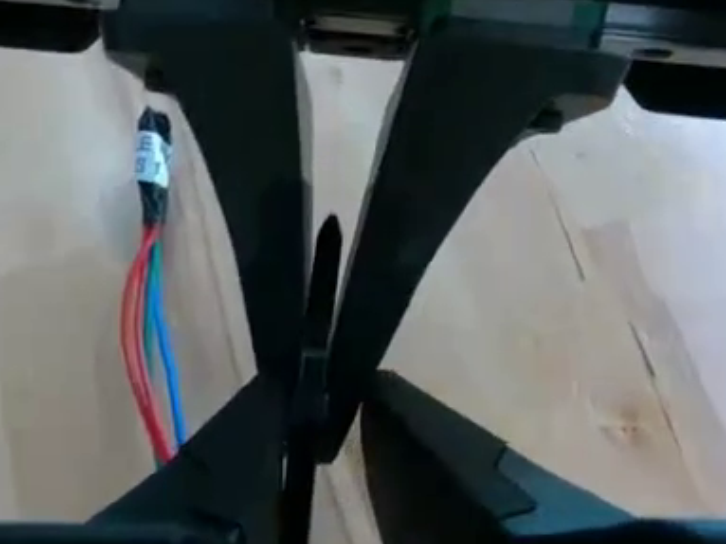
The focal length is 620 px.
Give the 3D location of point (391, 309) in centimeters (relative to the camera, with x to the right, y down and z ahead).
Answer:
(0.4, 0.6, 10.2)

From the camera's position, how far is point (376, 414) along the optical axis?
3.62 inches

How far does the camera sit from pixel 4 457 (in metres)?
0.158

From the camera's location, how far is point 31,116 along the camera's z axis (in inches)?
8.43

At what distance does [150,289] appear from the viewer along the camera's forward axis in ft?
0.603

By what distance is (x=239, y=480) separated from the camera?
2.52 inches

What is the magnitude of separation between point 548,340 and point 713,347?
0.045 metres

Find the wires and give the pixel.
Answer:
(152, 319)

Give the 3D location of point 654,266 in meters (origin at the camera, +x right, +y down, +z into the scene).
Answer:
(0.085, -0.001, 0.193)

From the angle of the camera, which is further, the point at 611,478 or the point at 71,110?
the point at 71,110

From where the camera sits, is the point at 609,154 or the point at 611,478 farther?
the point at 609,154

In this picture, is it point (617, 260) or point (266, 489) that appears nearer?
point (266, 489)

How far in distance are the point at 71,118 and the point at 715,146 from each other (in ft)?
0.713

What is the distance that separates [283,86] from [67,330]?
0.422 feet

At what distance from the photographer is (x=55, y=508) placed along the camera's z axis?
0.153 metres

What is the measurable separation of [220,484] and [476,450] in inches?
1.22

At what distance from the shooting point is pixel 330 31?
0.297 ft

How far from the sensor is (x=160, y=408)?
0.551 ft
